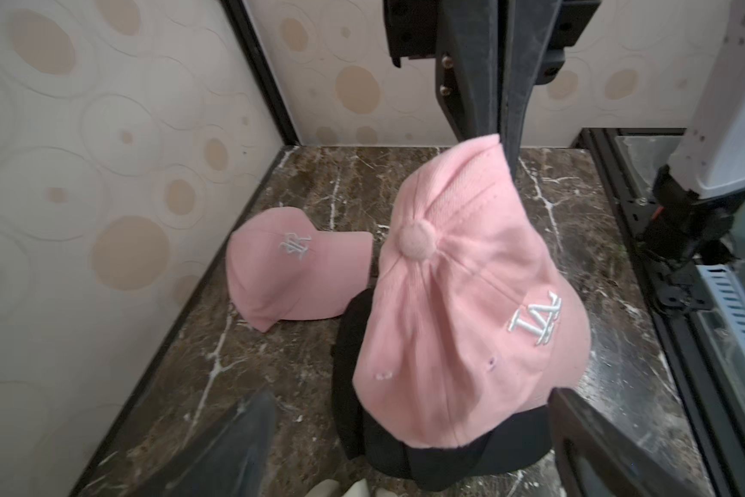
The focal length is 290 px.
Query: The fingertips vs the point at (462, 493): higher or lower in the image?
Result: The fingertips are higher in the image.
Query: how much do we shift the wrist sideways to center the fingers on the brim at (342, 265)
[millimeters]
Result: 106 mm to the left or so.
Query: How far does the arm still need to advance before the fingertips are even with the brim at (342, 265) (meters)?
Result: Roughly 0.327 m ahead of the tips.
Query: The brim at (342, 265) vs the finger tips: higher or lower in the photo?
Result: The brim at (342, 265) is higher in the photo.
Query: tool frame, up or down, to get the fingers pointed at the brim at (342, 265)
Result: Move down.
